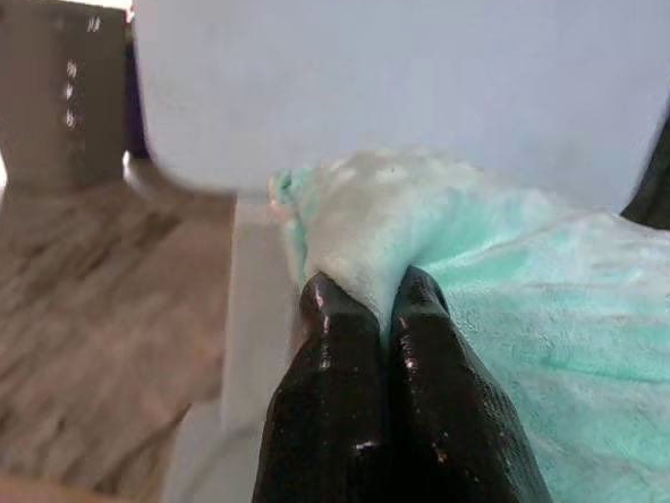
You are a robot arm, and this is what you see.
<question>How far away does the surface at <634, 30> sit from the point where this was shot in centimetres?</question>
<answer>29.7 cm</answer>
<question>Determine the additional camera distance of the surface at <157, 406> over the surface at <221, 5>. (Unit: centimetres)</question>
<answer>49.0 cm</answer>
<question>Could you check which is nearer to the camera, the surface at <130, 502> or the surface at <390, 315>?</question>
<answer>the surface at <390, 315></answer>
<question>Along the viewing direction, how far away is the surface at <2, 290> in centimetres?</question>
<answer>92.9 cm</answer>
